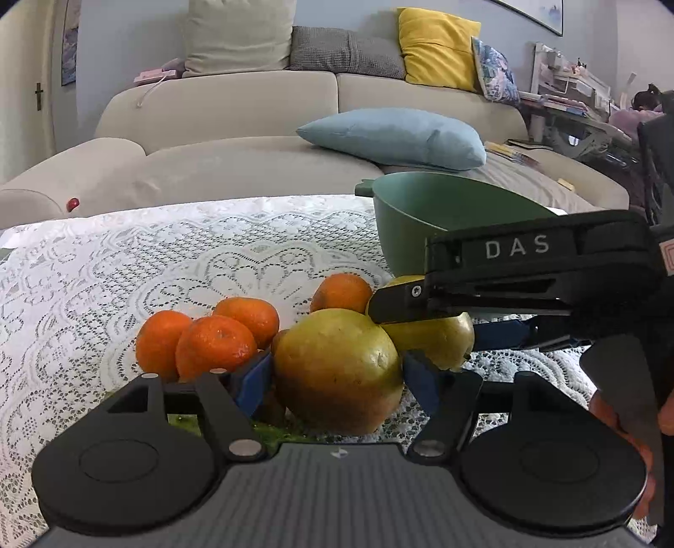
Say how much deeper the beige sofa seen at <219, 106> sits than the spot at pixel <295, 314>. I need it in centimeters. Tell me briefly.
73.7 cm farther.
farther from camera: the spot at pixel <351, 16> or the spot at pixel <253, 157>? Answer in a sentence.
The spot at pixel <351, 16> is deeper.
Find the distance between the spot at pixel <378, 43> and the camera. I need it in centimeters. Answer in a sentence.
Its depth is about 106.8 cm.
Which object has the greater depth, the spot at pixel <406, 209> or the spot at pixel <520, 67>? Answer in a sentence.
The spot at pixel <520, 67> lies farther out.
Tell me the distance from the viewpoint to the spot at pixel <186, 326>. I need it in centimeters. Tell me briefly.
About 16.5 cm.
how far apart the spot at pixel <520, 67> and the beige sofa seen at <219, 106>
I need it in centimeters. Tell me briefly.
roughly 159.5 cm
